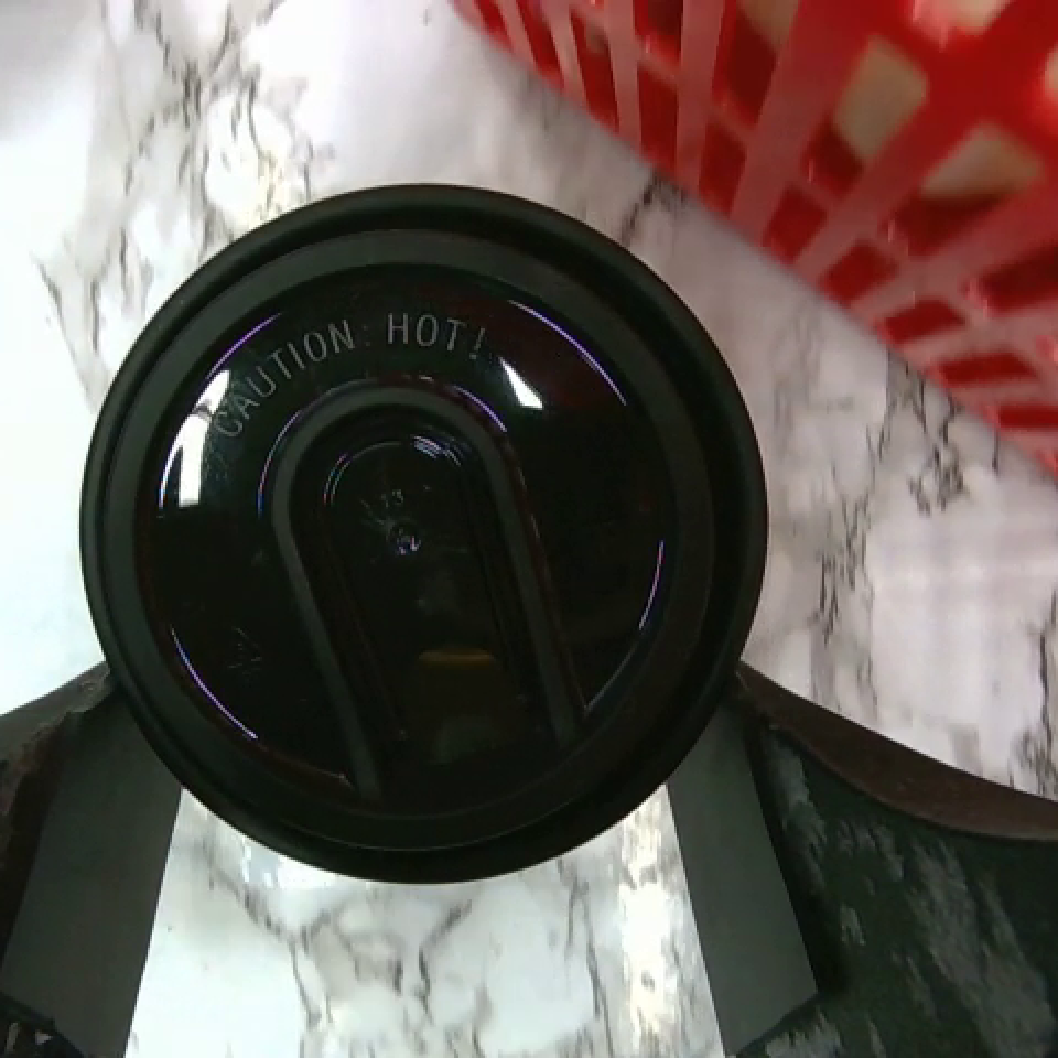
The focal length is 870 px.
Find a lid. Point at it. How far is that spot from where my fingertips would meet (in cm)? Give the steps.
Where the fingertips would meet: at (424, 648), depth ≈ 14.9 cm
Lid: at (422, 560), depth ≈ 10.3 cm
Ahead = object depth - fingertip depth = 10.3 - 14.9 = -4.6 cm
Right of the fingertips ≈ 0.2 cm
Down from the fingertips ≈ -1.6 cm
Distance = √(ahead² + right² + down²) = √((-4.6)² + 0.2² + (-1.6)²) = 4.9 cm
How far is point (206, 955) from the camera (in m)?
0.215
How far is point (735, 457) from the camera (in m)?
0.104
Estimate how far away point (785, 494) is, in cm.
19.5
